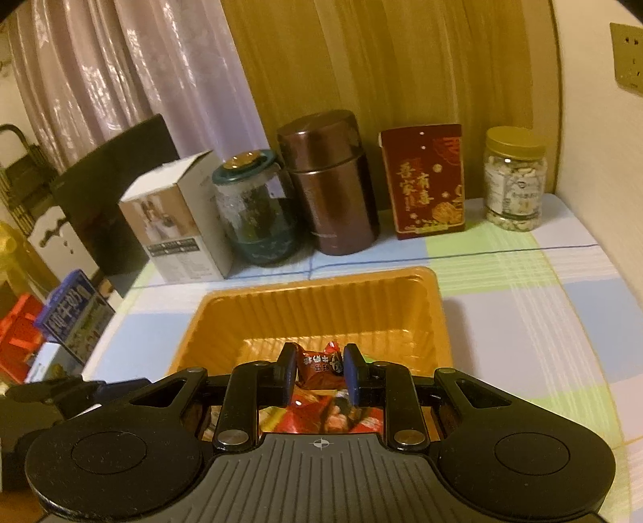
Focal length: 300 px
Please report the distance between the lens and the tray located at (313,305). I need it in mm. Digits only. 326
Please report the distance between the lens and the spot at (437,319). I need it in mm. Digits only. 244
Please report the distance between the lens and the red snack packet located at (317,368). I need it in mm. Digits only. 123
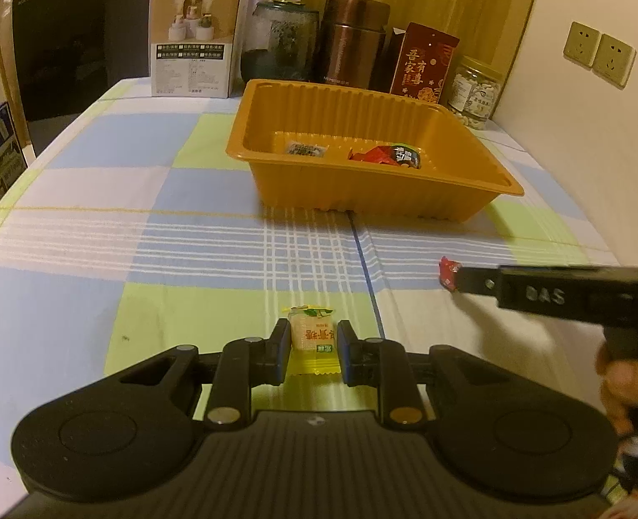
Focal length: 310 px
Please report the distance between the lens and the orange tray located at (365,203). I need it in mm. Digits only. 269
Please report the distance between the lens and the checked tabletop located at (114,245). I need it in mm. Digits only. 204
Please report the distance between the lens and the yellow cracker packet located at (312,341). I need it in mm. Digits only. 144
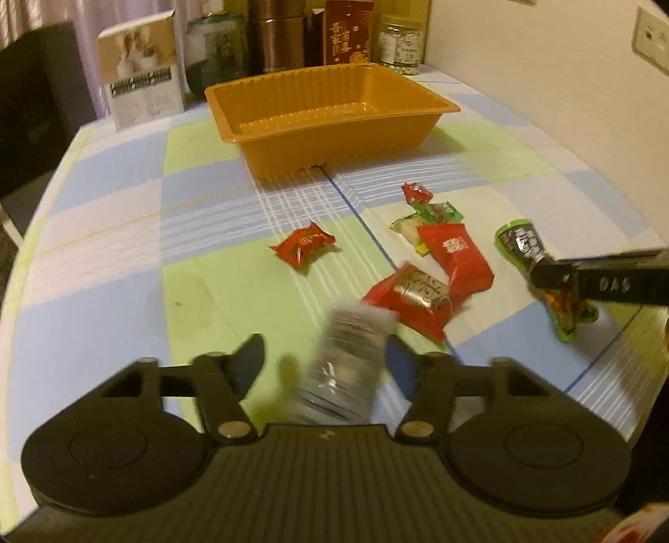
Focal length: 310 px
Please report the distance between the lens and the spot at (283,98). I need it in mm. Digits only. 409
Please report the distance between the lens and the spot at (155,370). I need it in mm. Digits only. 81
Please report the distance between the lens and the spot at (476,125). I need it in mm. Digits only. 432
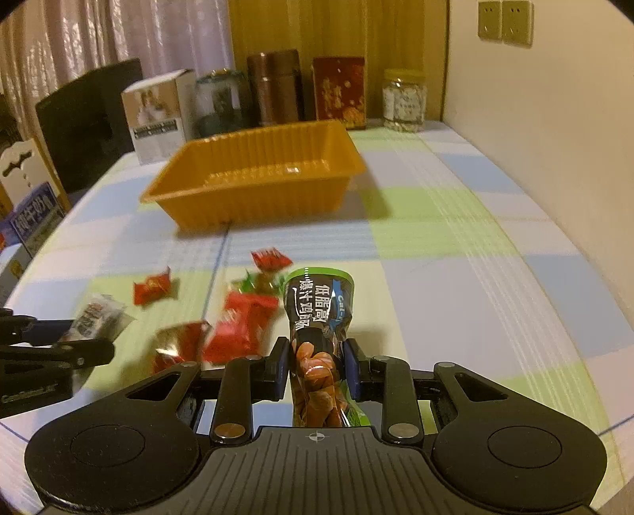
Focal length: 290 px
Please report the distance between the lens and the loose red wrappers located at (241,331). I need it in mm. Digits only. 214
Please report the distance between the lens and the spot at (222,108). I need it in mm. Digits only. 511
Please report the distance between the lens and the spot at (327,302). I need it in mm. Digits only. 158
